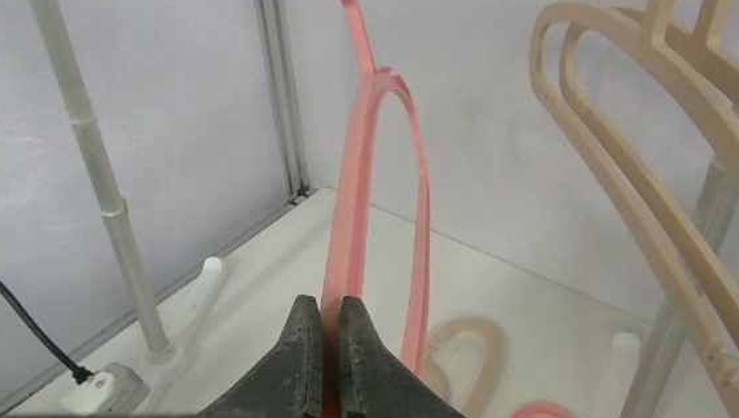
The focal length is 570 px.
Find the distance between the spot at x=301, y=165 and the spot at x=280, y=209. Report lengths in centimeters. 9 centimeters
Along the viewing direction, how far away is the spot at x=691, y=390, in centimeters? 64 centimeters
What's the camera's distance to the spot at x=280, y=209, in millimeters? 1032 millimeters
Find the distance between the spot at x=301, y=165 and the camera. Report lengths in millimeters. 1040 millimeters
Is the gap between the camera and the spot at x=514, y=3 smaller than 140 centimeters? yep
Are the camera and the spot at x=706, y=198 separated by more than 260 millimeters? yep
